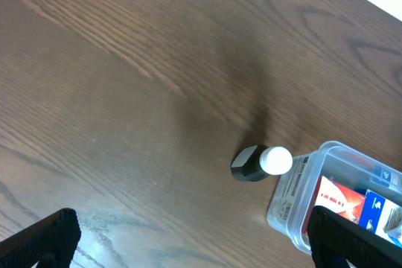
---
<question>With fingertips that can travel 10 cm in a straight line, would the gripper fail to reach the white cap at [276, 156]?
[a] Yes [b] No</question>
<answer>[a] Yes</answer>
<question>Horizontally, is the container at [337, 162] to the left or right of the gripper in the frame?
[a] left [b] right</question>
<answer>[b] right</answer>
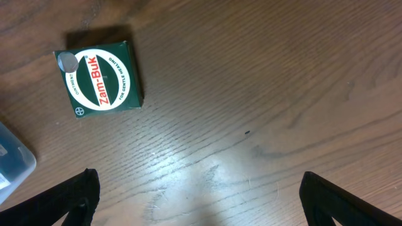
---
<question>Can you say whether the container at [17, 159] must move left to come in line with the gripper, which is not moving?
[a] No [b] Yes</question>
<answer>[a] No</answer>
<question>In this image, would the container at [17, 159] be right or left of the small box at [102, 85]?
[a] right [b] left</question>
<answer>[b] left</answer>
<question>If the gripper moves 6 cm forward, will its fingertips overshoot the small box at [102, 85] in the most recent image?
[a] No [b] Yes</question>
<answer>[a] No</answer>
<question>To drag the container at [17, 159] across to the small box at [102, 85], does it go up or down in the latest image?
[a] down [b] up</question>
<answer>[b] up</answer>
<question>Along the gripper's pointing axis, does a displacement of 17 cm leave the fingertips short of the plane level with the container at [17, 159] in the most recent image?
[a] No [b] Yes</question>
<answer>[a] No</answer>
